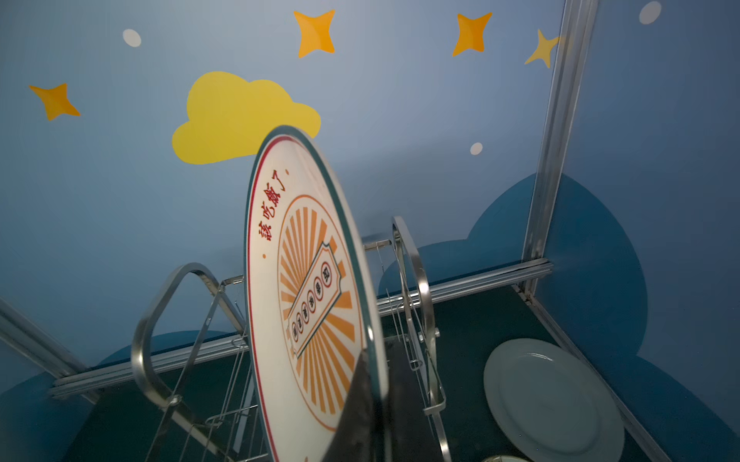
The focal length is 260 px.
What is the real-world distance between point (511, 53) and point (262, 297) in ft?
1.788

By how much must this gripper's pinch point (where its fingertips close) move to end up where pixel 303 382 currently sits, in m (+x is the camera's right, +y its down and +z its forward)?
(-0.046, 0.054, 0.081)

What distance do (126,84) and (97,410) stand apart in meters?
0.765

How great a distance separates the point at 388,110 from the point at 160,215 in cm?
47.8

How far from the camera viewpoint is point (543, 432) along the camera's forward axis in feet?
1.548

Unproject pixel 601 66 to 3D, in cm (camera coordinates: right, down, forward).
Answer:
(39.5, -23.8, 44.2)

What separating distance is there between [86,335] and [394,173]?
0.805m

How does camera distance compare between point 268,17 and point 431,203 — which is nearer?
point 268,17

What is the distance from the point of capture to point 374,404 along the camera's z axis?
73 mm

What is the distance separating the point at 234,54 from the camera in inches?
15.79

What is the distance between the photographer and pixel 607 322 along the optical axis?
0.529 metres

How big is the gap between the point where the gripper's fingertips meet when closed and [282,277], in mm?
124

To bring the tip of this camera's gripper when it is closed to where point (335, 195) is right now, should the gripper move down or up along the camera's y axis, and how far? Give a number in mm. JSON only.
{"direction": "up", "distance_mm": 58}

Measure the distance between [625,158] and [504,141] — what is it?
194 millimetres

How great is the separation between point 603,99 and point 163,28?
713 mm

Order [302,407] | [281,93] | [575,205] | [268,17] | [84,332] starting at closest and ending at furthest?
1. [302,407]
2. [268,17]
3. [281,93]
4. [575,205]
5. [84,332]

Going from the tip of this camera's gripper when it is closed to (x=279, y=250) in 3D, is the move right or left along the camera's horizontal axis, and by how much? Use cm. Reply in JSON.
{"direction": "left", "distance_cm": 7.0}

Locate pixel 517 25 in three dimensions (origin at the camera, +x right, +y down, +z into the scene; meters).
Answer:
(0.254, -0.306, 0.448)

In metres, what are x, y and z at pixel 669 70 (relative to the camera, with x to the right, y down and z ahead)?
(0.409, -0.184, 0.353)

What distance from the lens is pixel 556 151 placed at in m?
0.555

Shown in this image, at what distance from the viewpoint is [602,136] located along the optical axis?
1.533 feet

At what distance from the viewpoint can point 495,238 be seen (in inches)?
26.63

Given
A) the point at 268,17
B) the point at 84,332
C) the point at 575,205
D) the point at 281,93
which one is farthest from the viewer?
the point at 84,332

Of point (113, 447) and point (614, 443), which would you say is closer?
point (614, 443)

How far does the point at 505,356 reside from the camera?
577 mm

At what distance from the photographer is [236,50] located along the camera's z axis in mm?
399

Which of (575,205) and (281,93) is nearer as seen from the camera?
(281,93)
